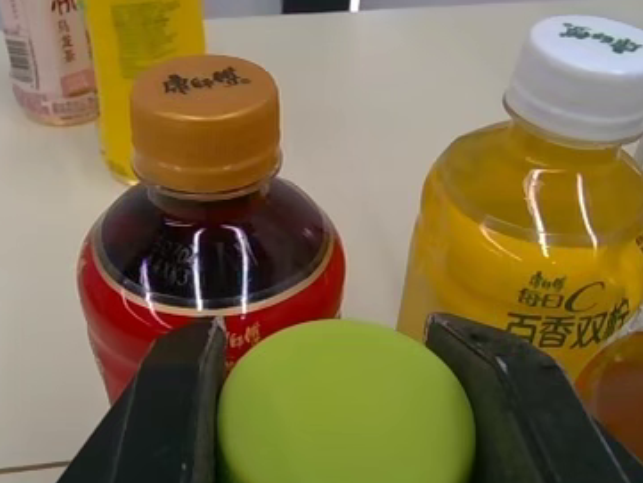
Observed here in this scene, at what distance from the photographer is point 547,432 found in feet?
0.22

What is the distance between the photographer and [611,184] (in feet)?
0.53

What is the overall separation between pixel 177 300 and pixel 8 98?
1.172 feet

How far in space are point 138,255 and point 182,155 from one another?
0.03 m

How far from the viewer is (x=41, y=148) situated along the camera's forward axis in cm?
39.3

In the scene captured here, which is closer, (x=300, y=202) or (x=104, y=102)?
(x=300, y=202)

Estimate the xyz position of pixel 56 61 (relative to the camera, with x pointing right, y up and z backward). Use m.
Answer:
(-0.150, 0.102, -0.387)

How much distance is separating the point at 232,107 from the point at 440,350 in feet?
0.20

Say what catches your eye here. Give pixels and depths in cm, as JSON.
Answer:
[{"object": "green-capped bottle", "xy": [348, 458], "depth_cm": 7.5}, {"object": "red-label bottle", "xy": [211, 225], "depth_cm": 14.2}]

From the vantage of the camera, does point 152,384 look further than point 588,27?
No

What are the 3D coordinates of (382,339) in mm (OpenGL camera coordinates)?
(8, -13, -90)

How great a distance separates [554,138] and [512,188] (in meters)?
0.01

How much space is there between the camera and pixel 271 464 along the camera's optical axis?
0.07 metres

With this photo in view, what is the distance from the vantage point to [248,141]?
0.13 m

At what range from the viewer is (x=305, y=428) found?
7.8 cm

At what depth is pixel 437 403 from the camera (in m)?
0.08

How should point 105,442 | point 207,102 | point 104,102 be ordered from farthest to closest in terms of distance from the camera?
point 104,102 → point 207,102 → point 105,442

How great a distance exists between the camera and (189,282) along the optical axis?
139mm
